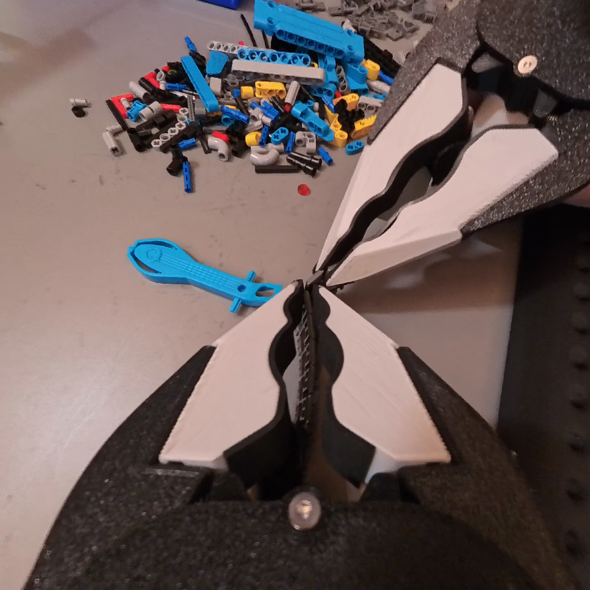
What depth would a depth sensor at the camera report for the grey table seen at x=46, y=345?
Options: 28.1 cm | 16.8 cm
16.8 cm
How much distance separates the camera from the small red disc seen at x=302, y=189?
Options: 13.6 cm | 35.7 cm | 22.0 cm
22.0 cm
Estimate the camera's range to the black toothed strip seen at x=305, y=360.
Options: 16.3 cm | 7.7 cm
16.3 cm
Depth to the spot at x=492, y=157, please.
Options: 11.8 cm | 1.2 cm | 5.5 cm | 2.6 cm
11.8 cm
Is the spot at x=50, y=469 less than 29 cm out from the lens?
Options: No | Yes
Yes
